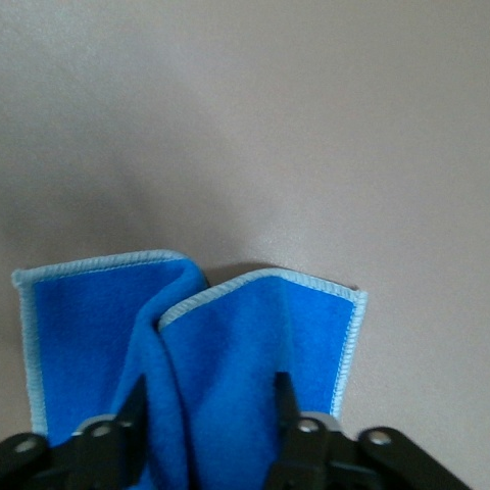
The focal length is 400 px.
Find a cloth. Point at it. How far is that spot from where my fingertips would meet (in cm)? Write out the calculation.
Where the fingertips would meet: at (216, 390), depth ≈ 16.4 cm
Cloth: at (109, 321), depth ≈ 17.4 cm
Forward = object depth − fingertip depth = 17.4 − 16.4 = 1.0 cm
Right of the fingertips ≈ -4.8 cm
Down from the fingertips ≈ -2.7 cm
Total distance = √(forward² + right² + down²) = √(1.0² + (-4.8)² + (-2.7)²) = 5.6 cm
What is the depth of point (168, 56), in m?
0.18
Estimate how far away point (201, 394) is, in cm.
14.0
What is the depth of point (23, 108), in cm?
17.4
